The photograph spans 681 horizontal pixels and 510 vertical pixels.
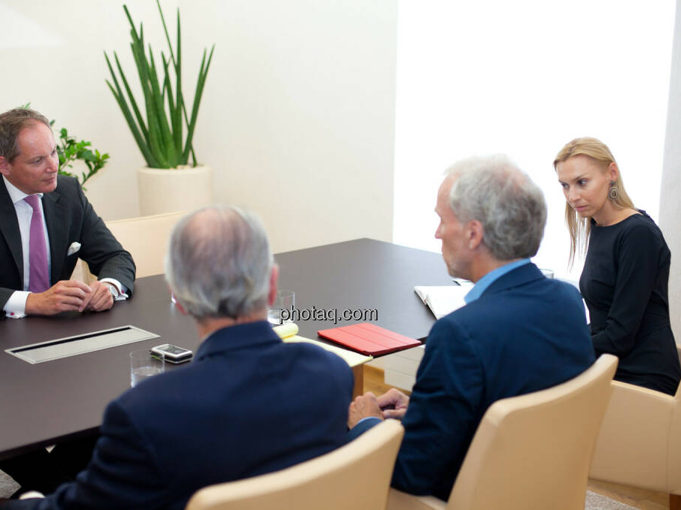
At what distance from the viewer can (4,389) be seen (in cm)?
172

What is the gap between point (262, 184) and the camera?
206 inches

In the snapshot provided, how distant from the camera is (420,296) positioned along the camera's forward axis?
8.40 feet

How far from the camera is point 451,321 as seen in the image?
144 cm

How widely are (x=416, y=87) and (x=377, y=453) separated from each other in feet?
10.7

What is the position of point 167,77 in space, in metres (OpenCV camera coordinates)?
(-1.12, -1.15, 4.84)

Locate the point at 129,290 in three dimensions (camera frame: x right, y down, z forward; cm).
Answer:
(-73, 12, 258)

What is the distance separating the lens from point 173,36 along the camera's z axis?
550 cm

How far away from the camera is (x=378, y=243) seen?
341 centimetres

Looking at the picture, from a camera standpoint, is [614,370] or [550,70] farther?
[550,70]

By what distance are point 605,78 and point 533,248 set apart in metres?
2.10

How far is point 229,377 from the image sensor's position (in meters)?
1.15

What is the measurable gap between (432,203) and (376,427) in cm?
307

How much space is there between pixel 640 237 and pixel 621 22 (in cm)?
135

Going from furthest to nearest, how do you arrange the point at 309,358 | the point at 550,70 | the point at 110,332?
the point at 550,70 → the point at 110,332 → the point at 309,358

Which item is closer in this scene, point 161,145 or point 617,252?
point 617,252

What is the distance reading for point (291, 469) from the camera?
1.10 meters

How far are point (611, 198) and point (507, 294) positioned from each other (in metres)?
1.13

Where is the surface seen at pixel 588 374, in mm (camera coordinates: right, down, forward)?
(496, 239, 1496)

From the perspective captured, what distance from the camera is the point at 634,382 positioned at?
2.38 meters

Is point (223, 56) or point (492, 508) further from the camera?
point (223, 56)

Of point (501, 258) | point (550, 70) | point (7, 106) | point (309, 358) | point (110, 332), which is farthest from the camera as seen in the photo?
point (7, 106)

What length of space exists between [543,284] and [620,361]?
103cm
